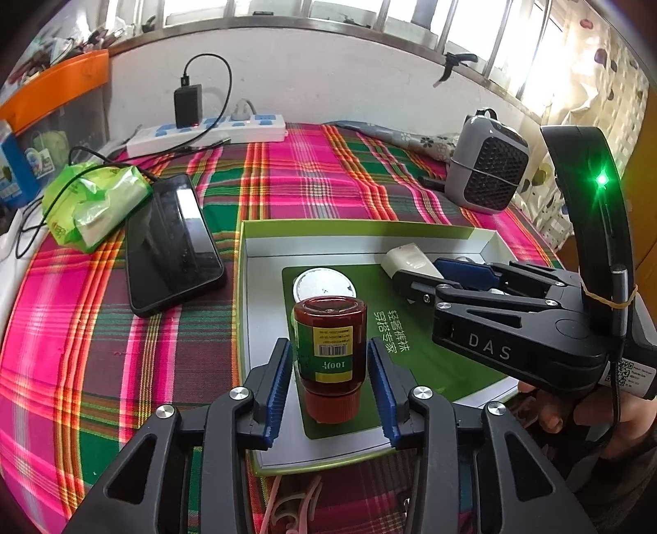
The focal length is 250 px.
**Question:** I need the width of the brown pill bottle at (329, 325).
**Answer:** 29 millimetres

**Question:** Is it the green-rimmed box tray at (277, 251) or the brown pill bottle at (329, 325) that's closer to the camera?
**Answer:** The brown pill bottle

